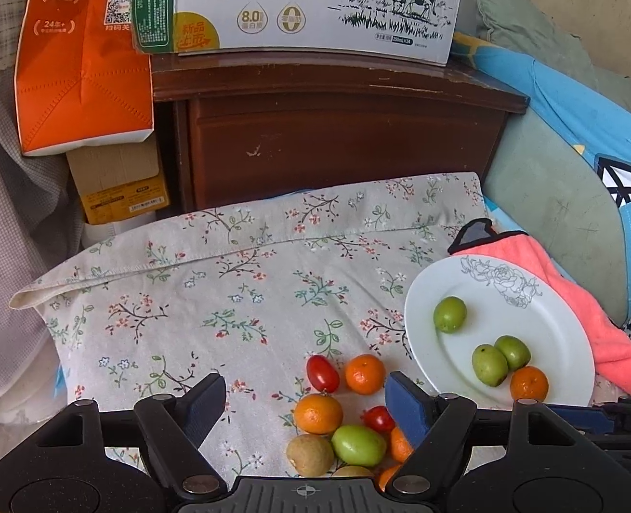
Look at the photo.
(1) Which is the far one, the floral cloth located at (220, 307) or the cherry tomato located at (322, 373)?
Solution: floral cloth
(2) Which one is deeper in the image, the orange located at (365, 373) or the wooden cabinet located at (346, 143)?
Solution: wooden cabinet
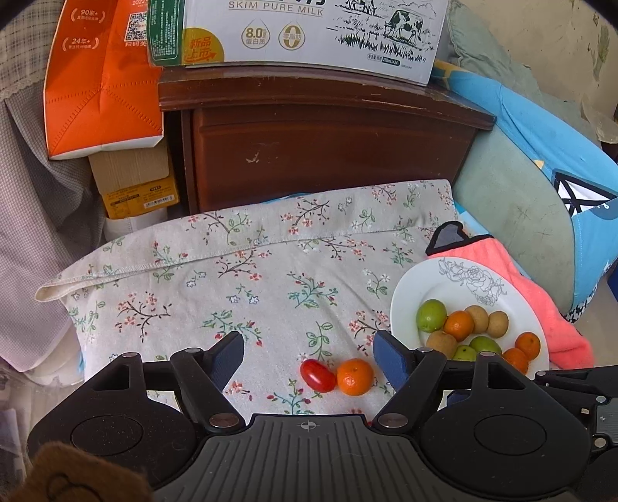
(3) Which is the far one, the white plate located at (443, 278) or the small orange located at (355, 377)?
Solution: white plate
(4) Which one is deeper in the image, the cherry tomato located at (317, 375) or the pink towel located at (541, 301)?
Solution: pink towel
